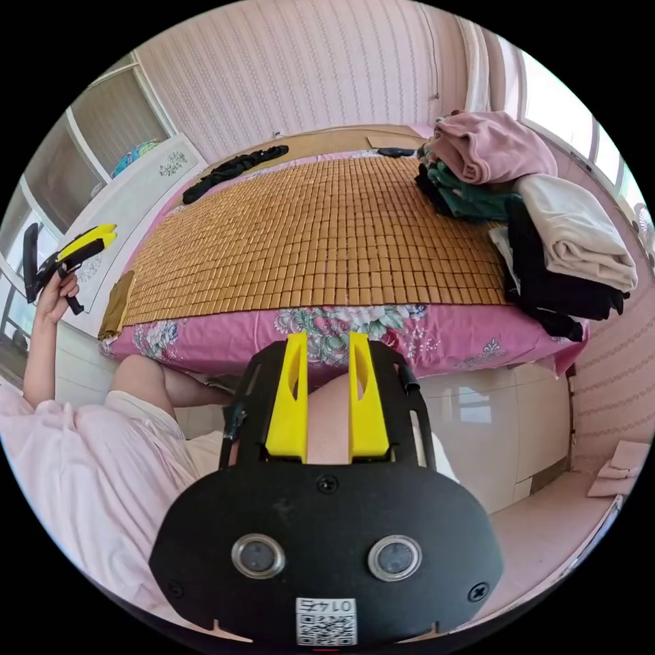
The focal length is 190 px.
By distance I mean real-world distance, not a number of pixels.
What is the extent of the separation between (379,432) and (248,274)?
1.448 ft

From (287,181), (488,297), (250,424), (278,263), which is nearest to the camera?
(250,424)

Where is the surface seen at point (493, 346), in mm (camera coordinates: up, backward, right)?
(-23, -289, 319)

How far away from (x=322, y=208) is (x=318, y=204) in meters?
0.027

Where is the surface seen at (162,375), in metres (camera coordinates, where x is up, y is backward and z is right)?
(-0.122, -0.430, -0.491)

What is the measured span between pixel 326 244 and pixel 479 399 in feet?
2.739

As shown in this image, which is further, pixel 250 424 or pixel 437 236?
pixel 437 236

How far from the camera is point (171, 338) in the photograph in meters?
0.389

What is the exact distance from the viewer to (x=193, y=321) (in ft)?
1.276

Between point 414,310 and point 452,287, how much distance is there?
97 mm

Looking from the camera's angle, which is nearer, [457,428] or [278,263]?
[278,263]

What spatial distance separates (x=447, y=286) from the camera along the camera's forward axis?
32.2 centimetres

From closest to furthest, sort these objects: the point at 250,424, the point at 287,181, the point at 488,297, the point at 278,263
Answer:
1. the point at 250,424
2. the point at 488,297
3. the point at 278,263
4. the point at 287,181

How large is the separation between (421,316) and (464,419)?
0.616 m

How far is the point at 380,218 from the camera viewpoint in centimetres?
42.0

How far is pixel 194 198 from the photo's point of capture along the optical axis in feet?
2.501

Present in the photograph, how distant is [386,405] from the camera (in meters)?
0.072

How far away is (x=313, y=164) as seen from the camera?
0.627 m

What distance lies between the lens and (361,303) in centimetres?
33.6

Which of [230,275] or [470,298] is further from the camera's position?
[230,275]

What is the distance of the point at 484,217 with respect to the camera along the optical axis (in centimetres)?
33.6

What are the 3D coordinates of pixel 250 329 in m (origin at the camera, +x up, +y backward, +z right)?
(0.009, -0.360, -0.156)

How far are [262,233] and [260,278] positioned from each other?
0.584 ft
